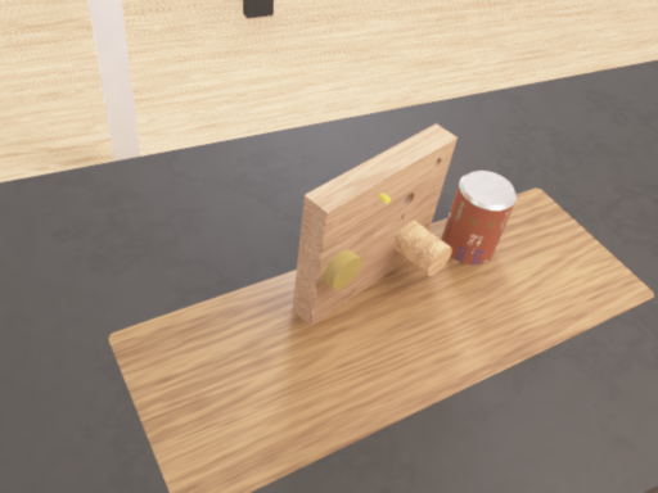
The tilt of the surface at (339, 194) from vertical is 90 deg.
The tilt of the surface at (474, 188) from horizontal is 0 deg.
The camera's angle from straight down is 44 deg.
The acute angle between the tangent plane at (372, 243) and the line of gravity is 0 deg.
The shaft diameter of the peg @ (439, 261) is 44 mm.
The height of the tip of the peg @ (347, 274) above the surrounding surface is 16 mm.
